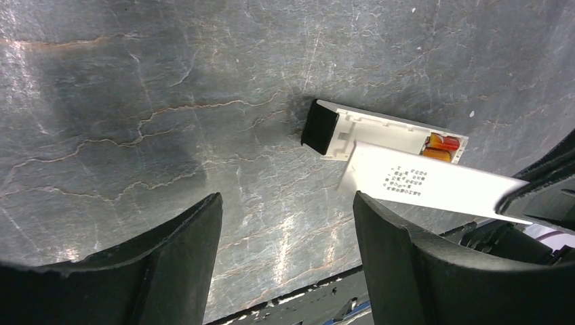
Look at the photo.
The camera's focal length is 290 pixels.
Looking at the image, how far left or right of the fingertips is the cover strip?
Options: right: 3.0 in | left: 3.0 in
right: 3.0 in
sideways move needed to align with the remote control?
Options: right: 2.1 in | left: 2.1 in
right: 2.1 in
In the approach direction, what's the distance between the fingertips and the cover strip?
0.4 in
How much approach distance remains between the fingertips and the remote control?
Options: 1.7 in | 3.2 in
1.7 in
